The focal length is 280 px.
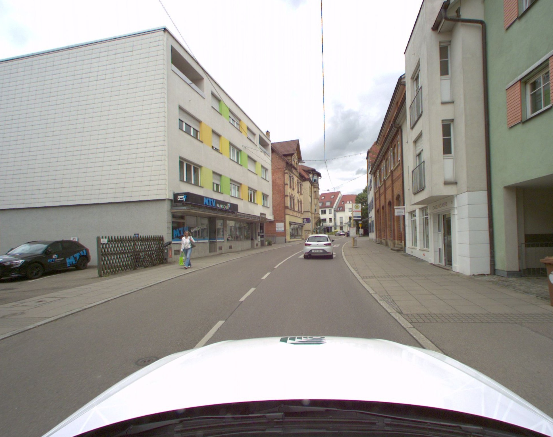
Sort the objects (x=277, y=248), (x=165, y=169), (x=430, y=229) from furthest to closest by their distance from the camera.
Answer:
(x=277, y=248), (x=165, y=169), (x=430, y=229)

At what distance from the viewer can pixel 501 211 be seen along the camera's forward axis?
7711mm

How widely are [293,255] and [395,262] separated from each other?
289 inches

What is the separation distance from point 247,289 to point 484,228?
7524 millimetres

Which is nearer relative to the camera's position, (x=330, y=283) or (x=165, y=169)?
(x=330, y=283)

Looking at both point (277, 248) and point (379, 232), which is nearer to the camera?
point (277, 248)

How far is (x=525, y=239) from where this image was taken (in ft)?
25.9

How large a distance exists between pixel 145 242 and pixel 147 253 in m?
0.57

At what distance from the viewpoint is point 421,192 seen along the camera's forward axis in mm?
10325

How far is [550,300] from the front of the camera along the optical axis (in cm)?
467

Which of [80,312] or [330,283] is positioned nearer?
[80,312]

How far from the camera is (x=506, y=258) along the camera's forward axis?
7.46m

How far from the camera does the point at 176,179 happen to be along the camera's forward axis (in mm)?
16387

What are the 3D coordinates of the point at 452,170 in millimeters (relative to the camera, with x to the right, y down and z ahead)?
(6194, -1655, 9256)

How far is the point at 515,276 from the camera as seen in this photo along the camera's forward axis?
7356mm

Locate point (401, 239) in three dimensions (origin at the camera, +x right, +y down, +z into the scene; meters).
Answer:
(9.07, 1.47, 19.18)

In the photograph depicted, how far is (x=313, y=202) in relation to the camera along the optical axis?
59.7 m

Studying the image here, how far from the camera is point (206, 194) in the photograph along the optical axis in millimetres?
19374

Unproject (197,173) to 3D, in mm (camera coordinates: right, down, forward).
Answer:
(-5185, -2968, 19193)

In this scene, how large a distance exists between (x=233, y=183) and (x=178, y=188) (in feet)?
25.6

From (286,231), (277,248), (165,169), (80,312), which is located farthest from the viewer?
(286,231)

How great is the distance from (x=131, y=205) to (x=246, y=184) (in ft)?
37.6

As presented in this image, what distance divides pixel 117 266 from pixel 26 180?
38.7ft
